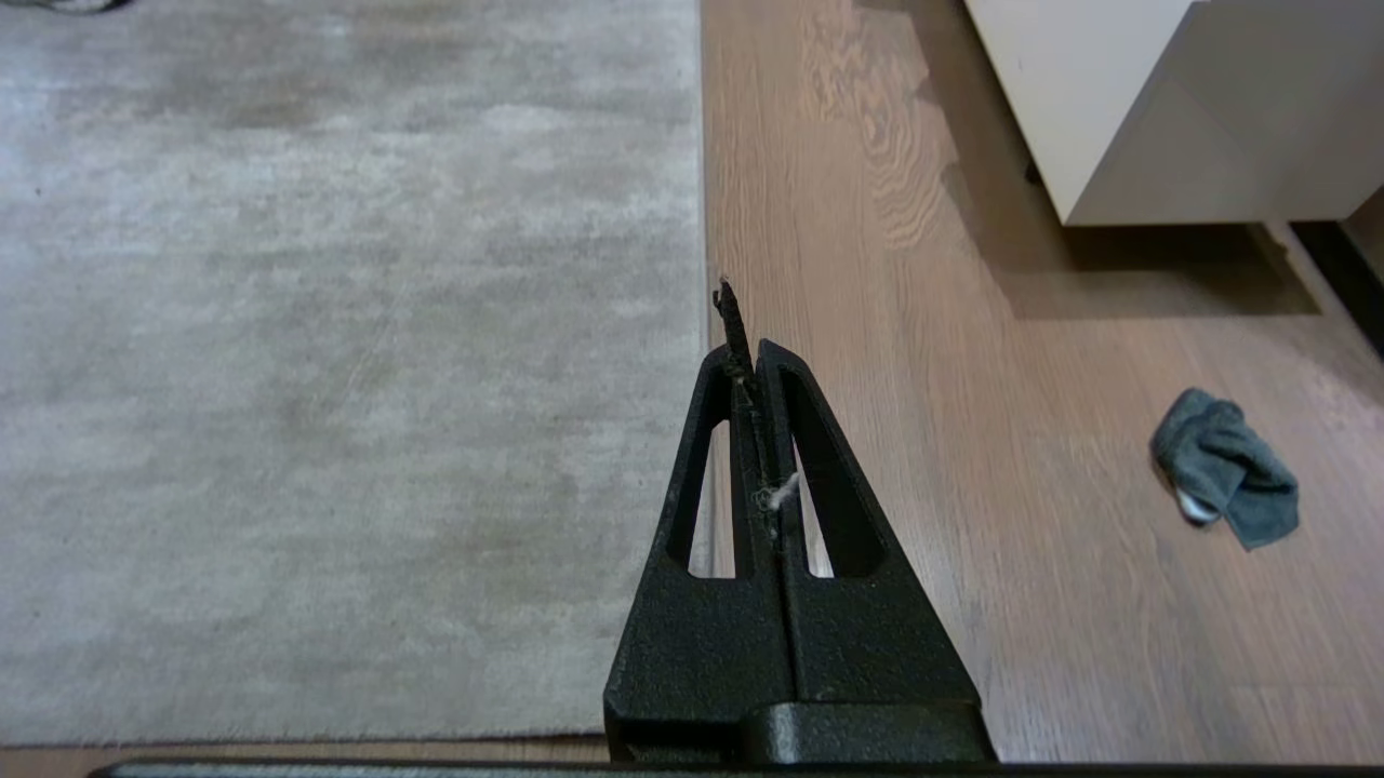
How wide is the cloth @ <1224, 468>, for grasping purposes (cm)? About 11.6 centimetres across.
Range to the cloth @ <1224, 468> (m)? It's roughly 0.799 metres from the lens.
